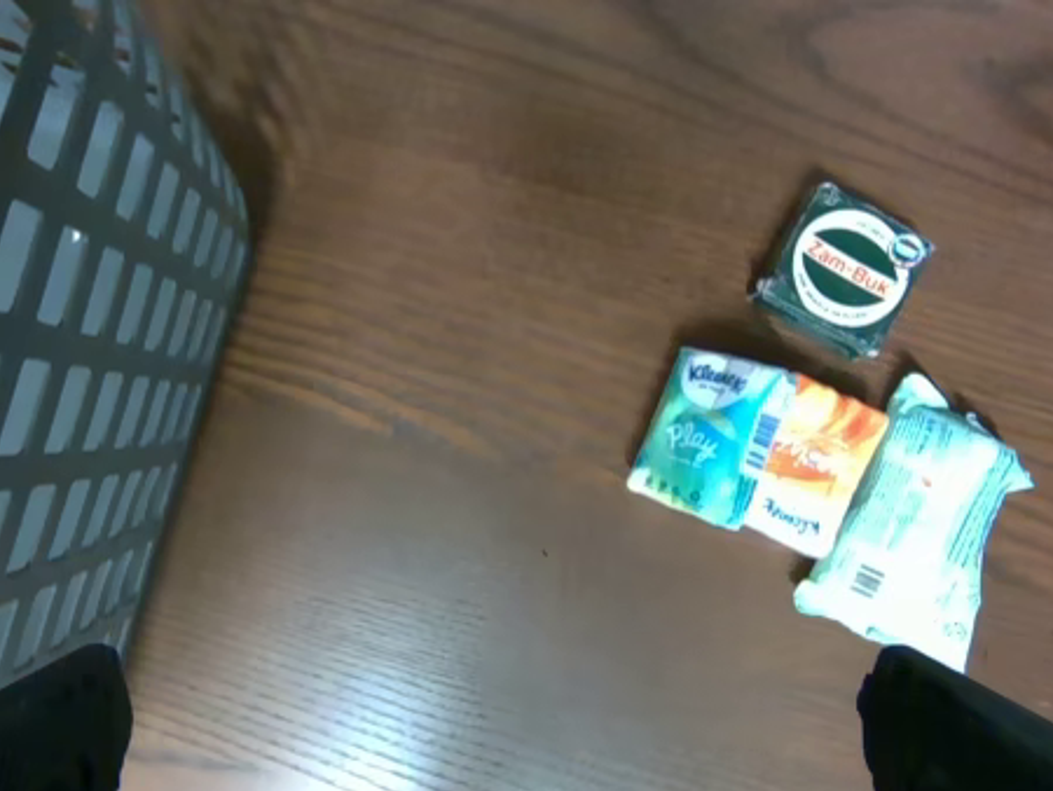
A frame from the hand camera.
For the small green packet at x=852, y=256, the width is 6.2 centimeters.
